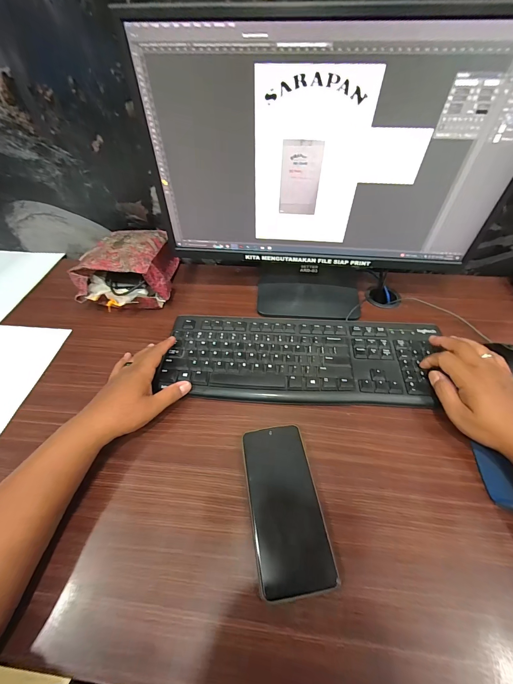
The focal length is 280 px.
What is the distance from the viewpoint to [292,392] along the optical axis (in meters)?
0.39

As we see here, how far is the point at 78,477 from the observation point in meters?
0.31

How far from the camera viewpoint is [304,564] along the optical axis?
0.28 meters

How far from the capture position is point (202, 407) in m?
0.39

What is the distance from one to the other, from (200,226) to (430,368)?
0.41m

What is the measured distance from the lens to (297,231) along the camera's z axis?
447 mm

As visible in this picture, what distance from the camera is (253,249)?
48.0 cm

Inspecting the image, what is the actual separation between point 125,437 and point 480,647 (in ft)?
1.36

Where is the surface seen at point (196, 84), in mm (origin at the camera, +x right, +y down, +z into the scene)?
(-71, -305, 329)

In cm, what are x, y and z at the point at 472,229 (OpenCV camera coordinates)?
(32.7, -17.1, 42.1)

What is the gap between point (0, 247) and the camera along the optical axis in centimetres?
68.4

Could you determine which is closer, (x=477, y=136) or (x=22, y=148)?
(x=477, y=136)

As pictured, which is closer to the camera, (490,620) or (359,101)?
(490,620)

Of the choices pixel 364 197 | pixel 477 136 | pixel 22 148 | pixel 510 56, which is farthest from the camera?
pixel 364 197

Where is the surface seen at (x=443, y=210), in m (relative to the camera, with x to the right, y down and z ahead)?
(0.272, -0.191, 0.404)

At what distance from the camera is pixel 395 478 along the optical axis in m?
0.33

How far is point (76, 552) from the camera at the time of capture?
0.968 ft

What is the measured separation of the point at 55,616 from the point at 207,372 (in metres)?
0.29

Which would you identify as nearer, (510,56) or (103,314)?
(510,56)

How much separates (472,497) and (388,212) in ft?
1.99

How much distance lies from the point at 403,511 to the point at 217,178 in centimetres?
49.2

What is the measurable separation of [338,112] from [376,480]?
0.44 m

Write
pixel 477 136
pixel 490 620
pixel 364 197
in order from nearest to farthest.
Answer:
pixel 490 620
pixel 477 136
pixel 364 197
